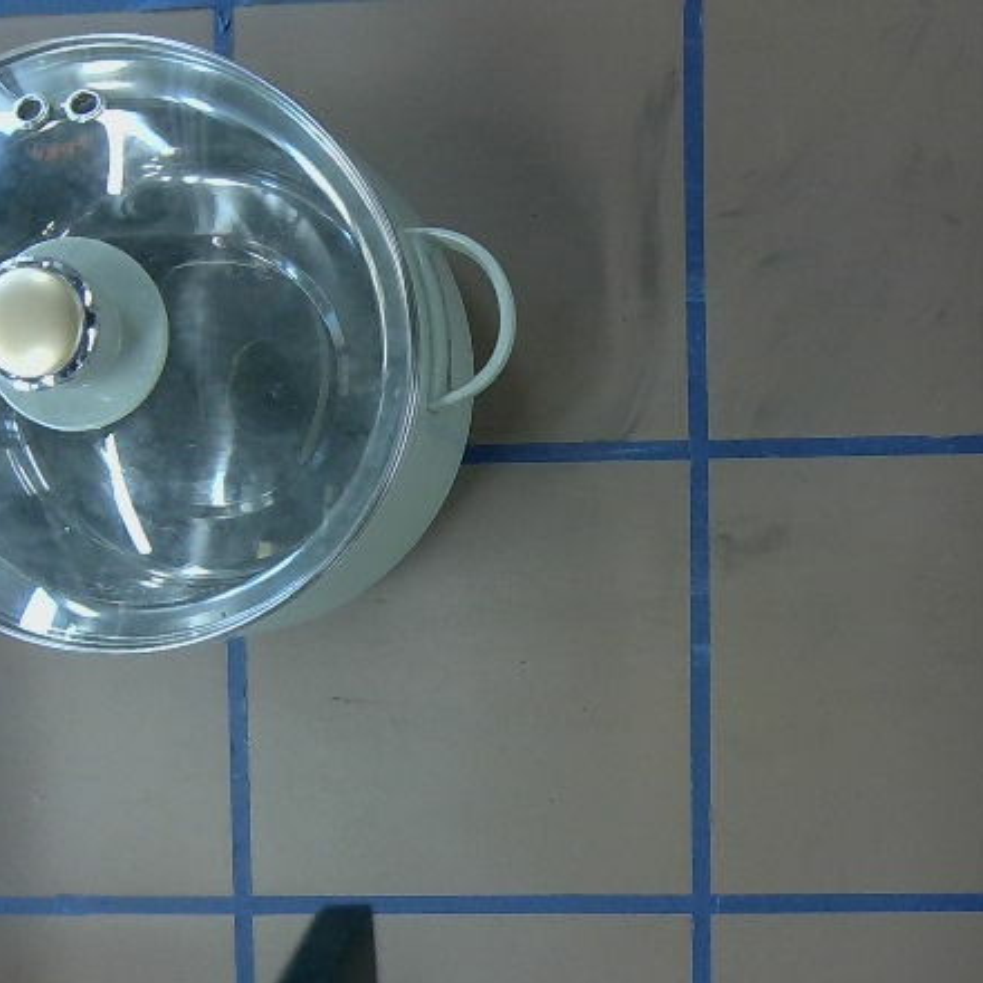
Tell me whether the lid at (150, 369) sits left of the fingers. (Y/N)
Y
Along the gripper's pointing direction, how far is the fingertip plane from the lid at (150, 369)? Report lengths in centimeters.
22.1
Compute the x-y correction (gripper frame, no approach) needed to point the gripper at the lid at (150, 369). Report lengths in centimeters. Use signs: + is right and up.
(-17.6, 9.8)
